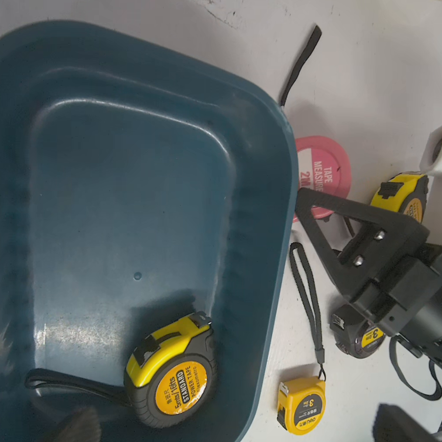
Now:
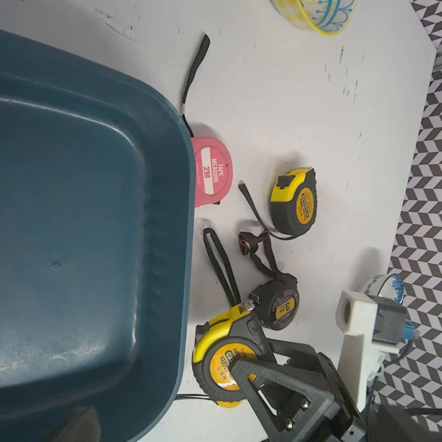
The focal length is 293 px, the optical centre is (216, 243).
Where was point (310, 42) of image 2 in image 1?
[440, 15]
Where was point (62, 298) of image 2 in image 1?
[141, 309]
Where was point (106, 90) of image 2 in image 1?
[207, 90]
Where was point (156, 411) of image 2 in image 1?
out of view
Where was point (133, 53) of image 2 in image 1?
[232, 41]
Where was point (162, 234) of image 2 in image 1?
[251, 251]
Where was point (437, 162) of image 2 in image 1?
out of view
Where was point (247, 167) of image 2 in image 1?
hidden
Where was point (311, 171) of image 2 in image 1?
[425, 178]
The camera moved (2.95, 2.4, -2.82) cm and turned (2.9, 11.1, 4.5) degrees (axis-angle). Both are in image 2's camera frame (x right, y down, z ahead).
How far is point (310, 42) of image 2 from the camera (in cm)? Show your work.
In image 1: (440, 15)
Lens distortion: small, but non-square pixels can throw off triangulation
Estimated depth ≈ 39.1 cm
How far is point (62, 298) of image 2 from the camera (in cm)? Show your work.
In image 1: (141, 309)
Lens distortion: small
Without the rotation = (141, 309) rotated by (-2.9, -11.1, -4.5) degrees = (82, 339)
Parallax in y = 339 − 298 = 41 px
Pixels from centre = 339 − 243 = 96 px
Depth = (focal length × move down − pixels from centre × move ahead) ÷ parallax = (293 × 2.4 − 96 × (-2.82)) ÷ 41 = (703.2 − (-270.72)) ÷ 41 = 973.92 ÷ 41 = 23.8 cm
